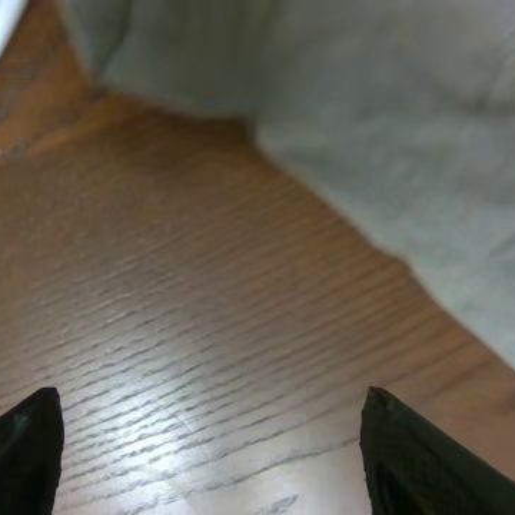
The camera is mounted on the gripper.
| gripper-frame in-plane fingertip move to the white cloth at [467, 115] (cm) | right: 10.1 and up: 4.6 |
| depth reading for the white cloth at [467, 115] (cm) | 18.2 |
